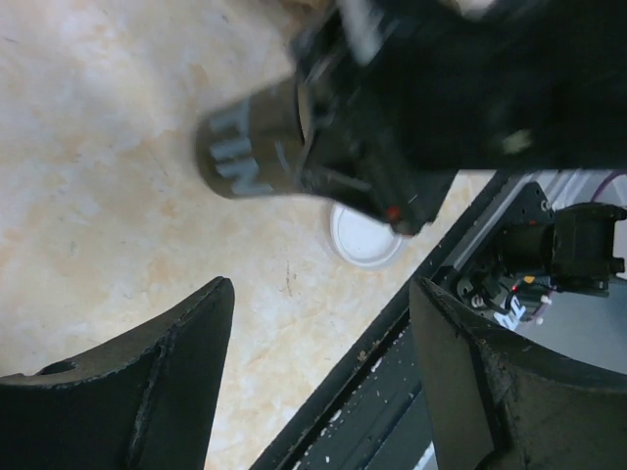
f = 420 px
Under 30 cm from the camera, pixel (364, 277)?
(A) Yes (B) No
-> B
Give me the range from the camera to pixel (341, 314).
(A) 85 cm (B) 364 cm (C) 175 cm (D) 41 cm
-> D
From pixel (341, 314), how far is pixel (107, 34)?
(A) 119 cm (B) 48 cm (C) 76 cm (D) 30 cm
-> D
